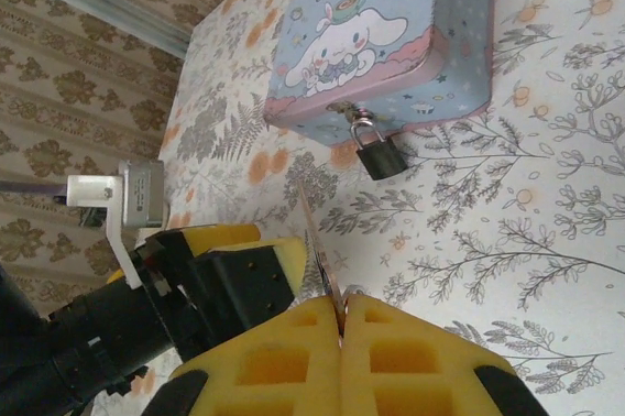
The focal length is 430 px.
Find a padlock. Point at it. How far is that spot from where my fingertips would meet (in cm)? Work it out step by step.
Where the fingertips would meet: at (339, 320), depth ≈ 9.3 cm
Padlock: at (381, 157), depth ≈ 32.3 cm
Forward = object depth − fingertip depth = 32.3 − 9.3 = 23.0 cm
Right of the fingertips ≈ 3.4 cm
Down from the fingertips ≈ -3.5 cm
Total distance = √(forward² + right² + down²) = √(23.0² + 3.4² + (-3.5)²) = 23.5 cm
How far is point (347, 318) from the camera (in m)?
0.079
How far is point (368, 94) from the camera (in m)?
0.289
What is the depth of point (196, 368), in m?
0.065
